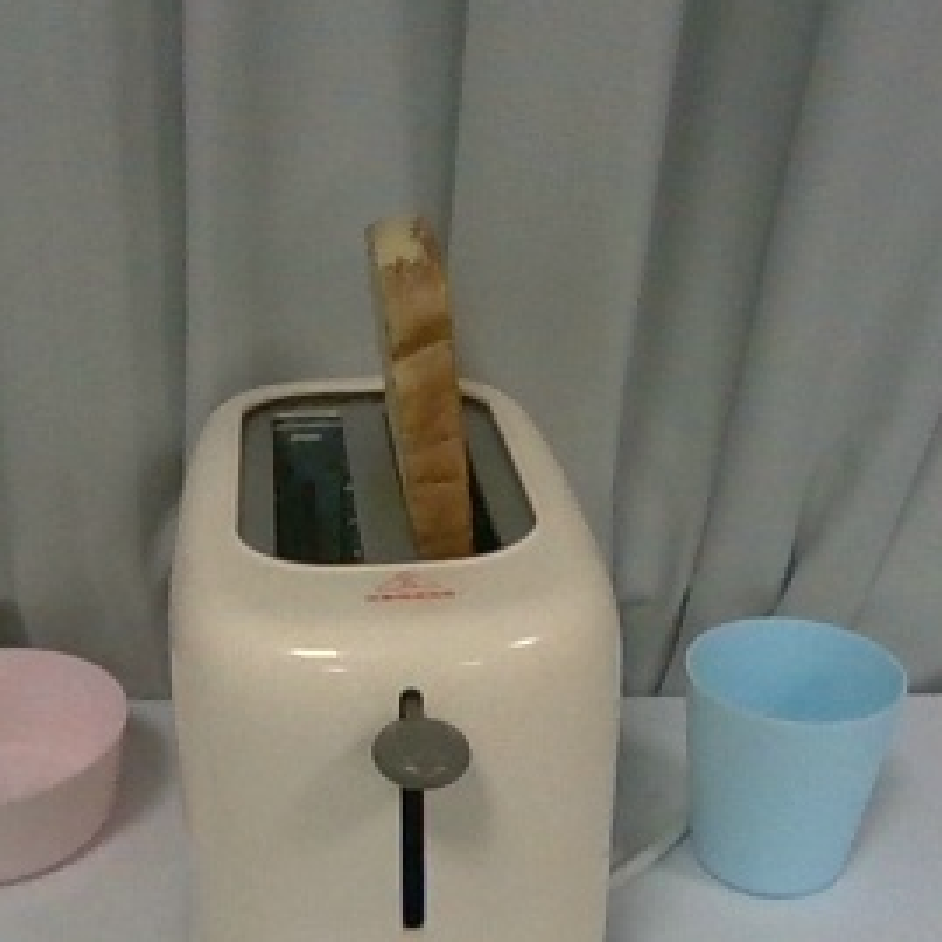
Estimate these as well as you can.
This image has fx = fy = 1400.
(1) From the camera's view, to catch the cream toaster before it topples sideways into the light blue cup, put the support on its left or right side?
Solution: Right
(2) Would cropping away the right half of the photo leave the light blue cup in it?
Solution: No
